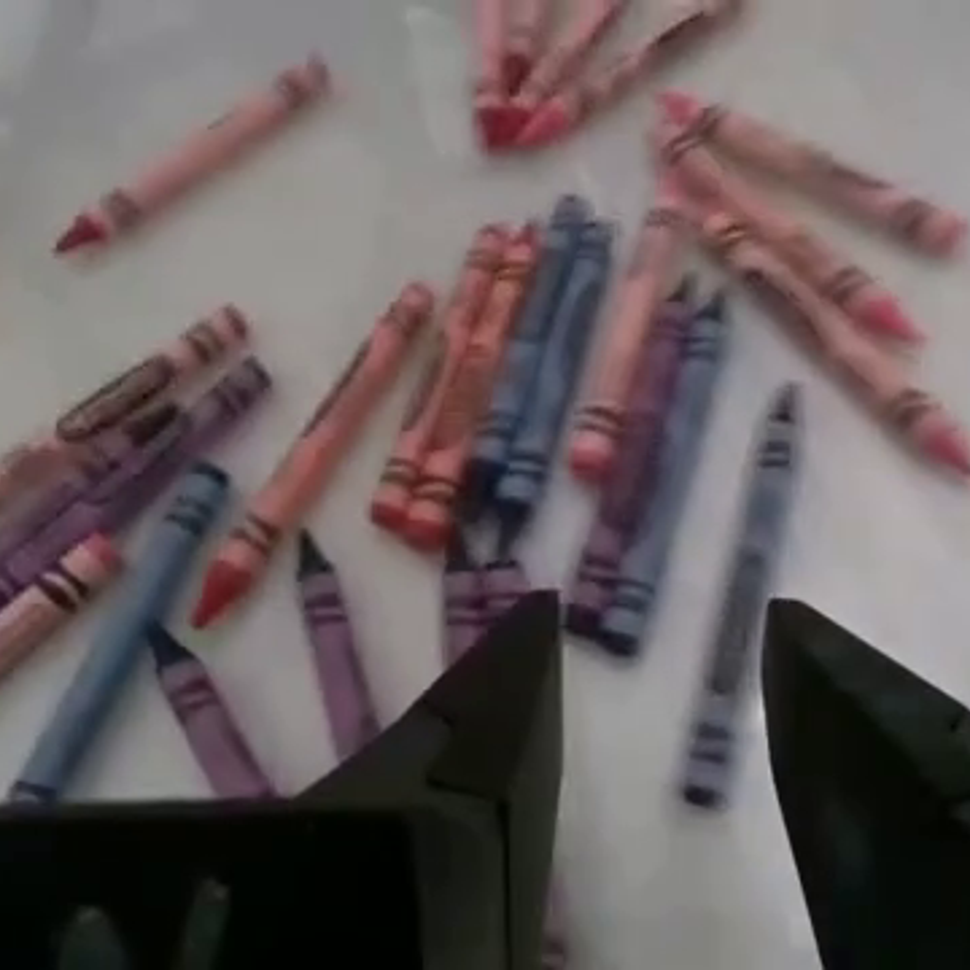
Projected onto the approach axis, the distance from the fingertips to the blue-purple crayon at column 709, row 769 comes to 3.6 centimeters.
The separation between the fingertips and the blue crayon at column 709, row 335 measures 10.4 centimeters.
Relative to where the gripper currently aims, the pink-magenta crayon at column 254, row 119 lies 10.7 centimeters to the left and 6.7 centimeters up.
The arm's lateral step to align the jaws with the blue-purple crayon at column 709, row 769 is 1.3 centimeters to the right.
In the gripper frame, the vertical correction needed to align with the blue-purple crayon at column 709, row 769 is 4.8 centimeters down.
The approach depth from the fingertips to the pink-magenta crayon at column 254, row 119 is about 18.3 centimeters.
